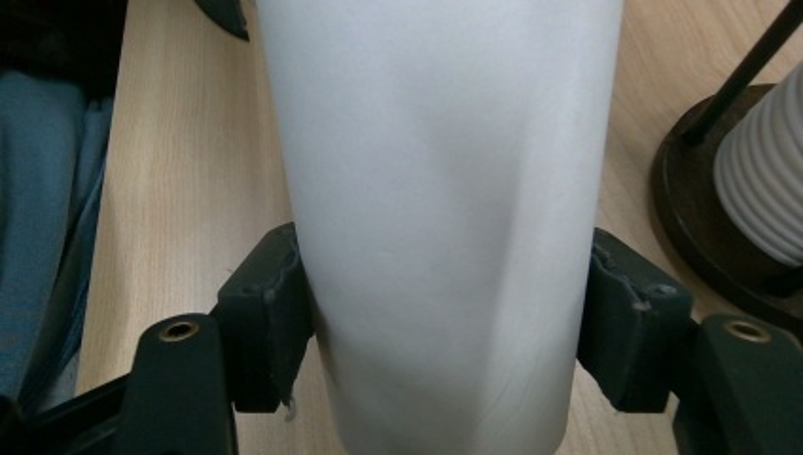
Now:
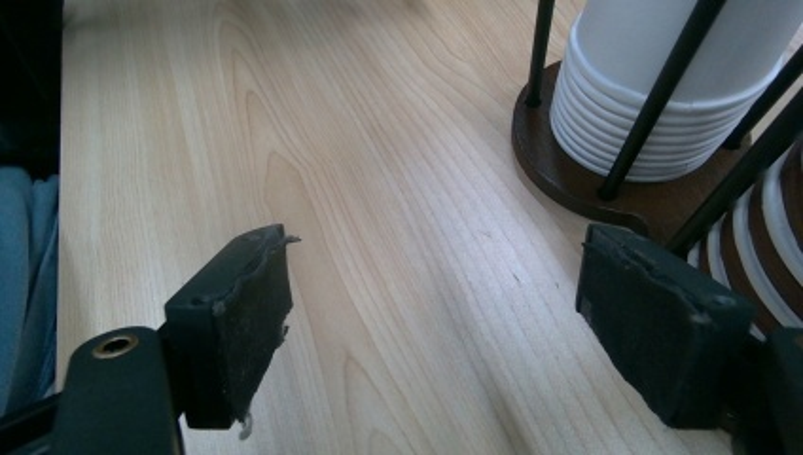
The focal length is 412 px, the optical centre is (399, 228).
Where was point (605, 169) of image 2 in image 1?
[781, 252]
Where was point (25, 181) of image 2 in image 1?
[78, 106]
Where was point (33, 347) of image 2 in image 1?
[62, 310]
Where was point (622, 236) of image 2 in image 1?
on the gripper
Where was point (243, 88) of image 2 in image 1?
hidden
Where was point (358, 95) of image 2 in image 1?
hidden
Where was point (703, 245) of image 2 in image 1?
out of view
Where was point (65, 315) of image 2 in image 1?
[100, 276]
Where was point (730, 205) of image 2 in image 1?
out of view
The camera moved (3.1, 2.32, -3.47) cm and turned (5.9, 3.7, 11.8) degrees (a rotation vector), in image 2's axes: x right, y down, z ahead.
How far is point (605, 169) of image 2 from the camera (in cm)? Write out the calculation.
Same point in image 1: (781, 252)
Lens distortion: small
Corrected for the turn = (781, 252) rotated by (-5.9, -3.7, -11.8) degrees = (736, 220)
Parallax in x = 736 - 605 = 131 px
Pixels from centre = 736 - 399 = 337 px
Depth = (focal length × move right - pixels from centre × move ahead) / parallax = (412 × 3.1 - 337 × (-3.47)) / 131 = (1277.2 - (-1169.39)) / 131 = 2446.59 / 131 = 18.7 cm
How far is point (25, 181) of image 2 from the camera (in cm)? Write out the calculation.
Same point in image 1: (78, 106)
Lens distortion: small
Corrected for the turn = (78, 106) rotated by (-5.9, -3.7, -11.8) degrees = (24, 218)
Parallax in y = 218 - 181 = 37 px
Pixels from centre = 218 - 228 = -10 px
Depth = (focal length × move down - pixels from centre × move ahead) / parallax = (412 × 2.32 - (-10) × (-3.47)) / 37 = (955.84 - 34.7) / 37 = 921.14 / 37 = 24.9 cm
